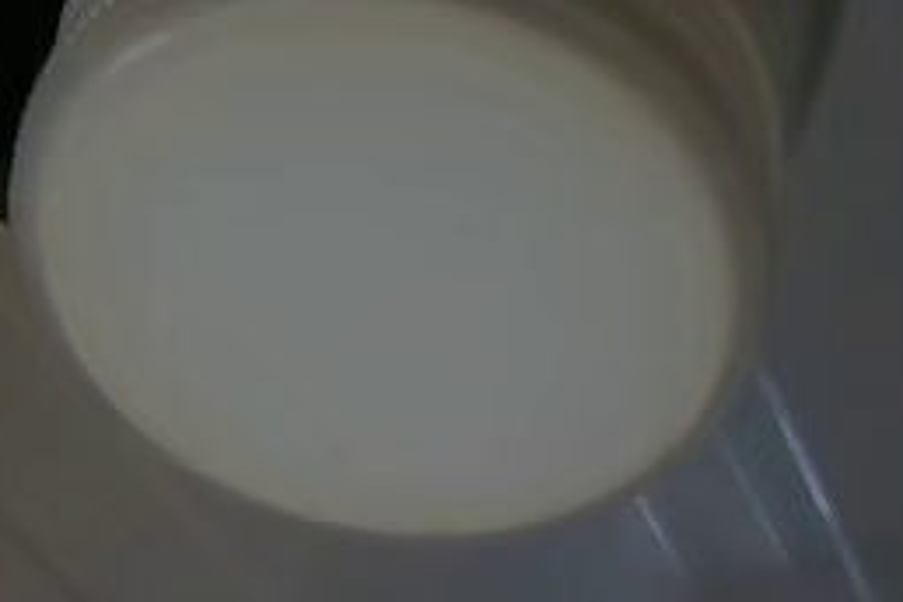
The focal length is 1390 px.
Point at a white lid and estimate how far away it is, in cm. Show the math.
Position in the image: (386, 232)
Edges: (66, 25), (706, 422)
Size in the image = sqrt((706 - 66)**2 + (422 - 25)**2) = 753 px
Real size ~ 3.8 cm
Depth = focal length * real size / size in the image = 1390 * 3.8 / 753 = 7.0 cm
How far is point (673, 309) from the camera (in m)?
0.069
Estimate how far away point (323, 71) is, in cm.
6.2
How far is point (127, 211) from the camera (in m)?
0.068
